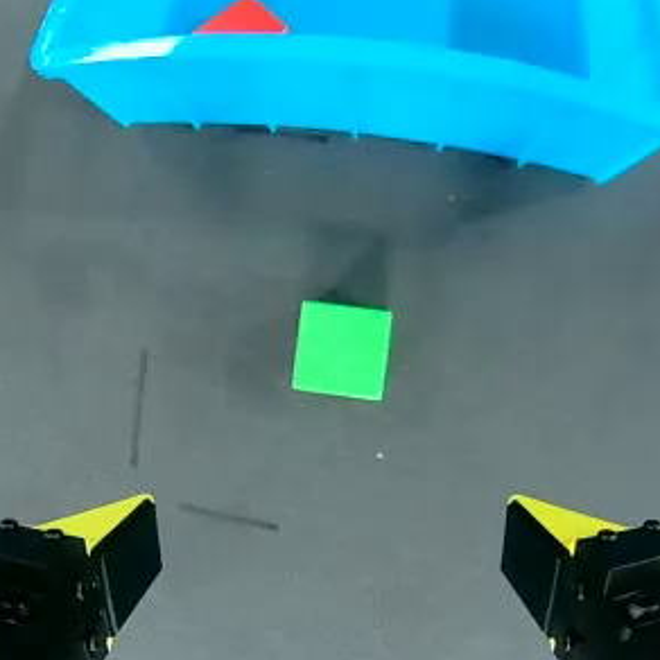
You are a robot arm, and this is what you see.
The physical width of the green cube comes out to 3 cm.
